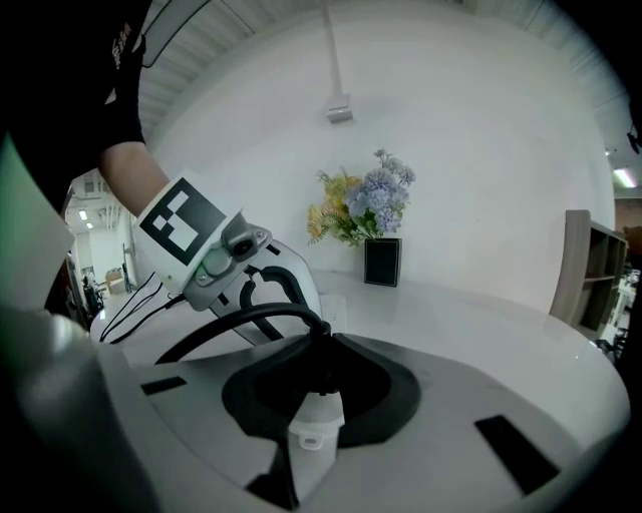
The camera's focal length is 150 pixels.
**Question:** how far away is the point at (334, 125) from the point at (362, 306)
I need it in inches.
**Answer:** 23.3 inches.

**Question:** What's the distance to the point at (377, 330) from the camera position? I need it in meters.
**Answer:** 0.223 meters.

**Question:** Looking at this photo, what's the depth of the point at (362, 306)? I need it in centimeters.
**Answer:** 30.1 centimeters.

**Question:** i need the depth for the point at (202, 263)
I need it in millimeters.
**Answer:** 118 millimeters.

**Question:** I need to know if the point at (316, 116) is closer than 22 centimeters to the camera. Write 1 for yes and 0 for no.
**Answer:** 0

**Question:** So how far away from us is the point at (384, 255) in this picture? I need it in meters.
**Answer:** 0.367 meters.

